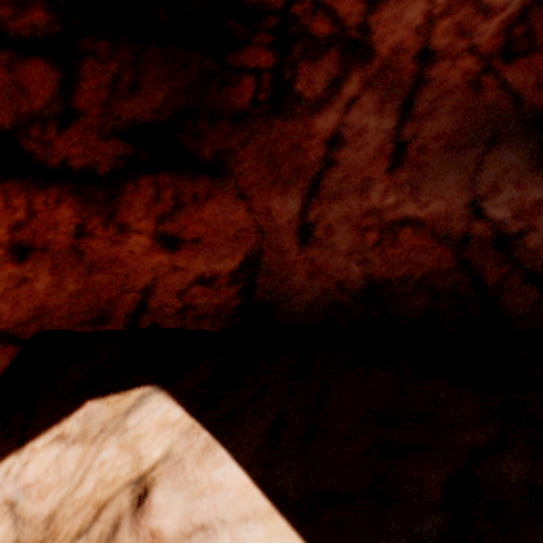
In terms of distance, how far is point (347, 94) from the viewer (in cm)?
438

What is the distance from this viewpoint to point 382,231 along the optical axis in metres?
4.64

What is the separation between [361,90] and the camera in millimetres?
4362

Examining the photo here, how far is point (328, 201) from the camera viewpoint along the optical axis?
15.2 ft

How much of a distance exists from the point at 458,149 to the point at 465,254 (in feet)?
2.56

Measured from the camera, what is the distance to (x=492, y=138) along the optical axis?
434cm

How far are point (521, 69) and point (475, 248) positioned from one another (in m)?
1.29

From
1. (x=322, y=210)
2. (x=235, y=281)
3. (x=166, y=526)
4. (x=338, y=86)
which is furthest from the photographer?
(x=235, y=281)

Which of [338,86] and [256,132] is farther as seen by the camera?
[256,132]

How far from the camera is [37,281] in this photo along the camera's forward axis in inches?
197

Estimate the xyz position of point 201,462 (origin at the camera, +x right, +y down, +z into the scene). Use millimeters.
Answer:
(-465, 1241, 4046)

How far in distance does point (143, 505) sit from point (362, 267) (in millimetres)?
2307

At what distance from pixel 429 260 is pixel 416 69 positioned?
55.0 inches

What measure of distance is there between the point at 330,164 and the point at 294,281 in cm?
103

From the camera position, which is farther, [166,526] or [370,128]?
[370,128]

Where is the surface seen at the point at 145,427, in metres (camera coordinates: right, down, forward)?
(-0.92, 1.13, 4.46)

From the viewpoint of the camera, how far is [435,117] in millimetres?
4349

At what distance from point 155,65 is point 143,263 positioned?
164cm

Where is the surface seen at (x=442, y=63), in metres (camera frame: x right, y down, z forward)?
(1.20, -1.46, 4.23)

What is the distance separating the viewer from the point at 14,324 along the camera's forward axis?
5145mm

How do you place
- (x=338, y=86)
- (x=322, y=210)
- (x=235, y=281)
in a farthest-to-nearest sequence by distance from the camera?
(x=235, y=281) > (x=322, y=210) > (x=338, y=86)

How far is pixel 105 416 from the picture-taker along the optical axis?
468cm
